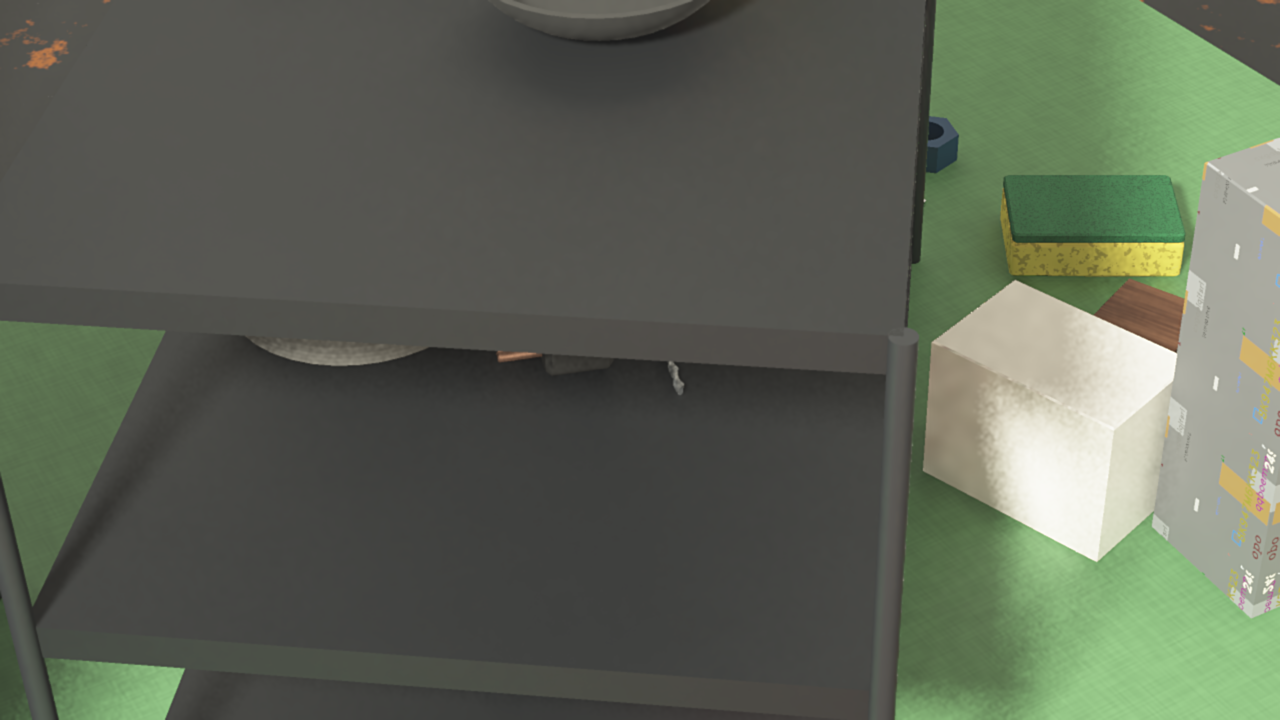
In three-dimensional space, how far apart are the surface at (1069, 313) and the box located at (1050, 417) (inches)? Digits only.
2.6
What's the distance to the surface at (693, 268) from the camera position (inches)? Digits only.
28.2
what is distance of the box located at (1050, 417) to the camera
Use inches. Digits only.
40.7
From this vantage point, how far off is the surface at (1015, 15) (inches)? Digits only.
57.3
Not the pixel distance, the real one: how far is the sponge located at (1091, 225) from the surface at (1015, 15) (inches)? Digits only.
10.8
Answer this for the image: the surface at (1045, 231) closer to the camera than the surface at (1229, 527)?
No.
